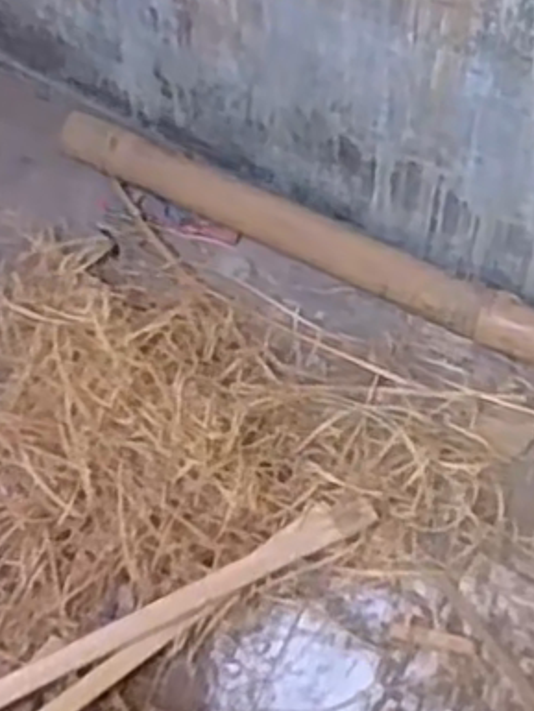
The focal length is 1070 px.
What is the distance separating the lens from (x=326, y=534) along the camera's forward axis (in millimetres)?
1083

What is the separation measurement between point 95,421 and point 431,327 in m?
0.450

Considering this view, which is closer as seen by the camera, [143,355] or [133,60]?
[143,355]

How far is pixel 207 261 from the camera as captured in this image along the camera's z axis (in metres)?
1.372

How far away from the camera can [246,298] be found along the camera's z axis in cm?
131.9

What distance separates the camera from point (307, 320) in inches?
51.44

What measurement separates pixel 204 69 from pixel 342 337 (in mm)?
404

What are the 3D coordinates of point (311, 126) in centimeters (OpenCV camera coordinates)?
(5.7, -29.2, 133.7)

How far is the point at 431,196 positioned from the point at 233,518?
0.463 meters

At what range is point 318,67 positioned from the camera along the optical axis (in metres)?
1.247

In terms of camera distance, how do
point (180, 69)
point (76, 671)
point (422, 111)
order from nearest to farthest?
point (76, 671) < point (422, 111) < point (180, 69)

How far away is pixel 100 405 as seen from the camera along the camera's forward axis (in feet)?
3.533

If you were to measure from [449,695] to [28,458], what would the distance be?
1.511ft

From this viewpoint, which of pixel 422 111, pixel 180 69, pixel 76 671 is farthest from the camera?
pixel 180 69

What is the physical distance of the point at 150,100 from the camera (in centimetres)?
148.9

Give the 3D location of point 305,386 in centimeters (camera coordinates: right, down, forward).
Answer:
(4.4, 3.3, 118.5)

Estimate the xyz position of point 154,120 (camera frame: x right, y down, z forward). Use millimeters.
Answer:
(-157, -332, 1504)

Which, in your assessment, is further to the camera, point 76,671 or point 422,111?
point 422,111

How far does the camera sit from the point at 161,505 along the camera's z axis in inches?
41.85

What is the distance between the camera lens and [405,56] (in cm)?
114.1

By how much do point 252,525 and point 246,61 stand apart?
0.583 meters

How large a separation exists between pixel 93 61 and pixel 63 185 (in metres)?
0.192
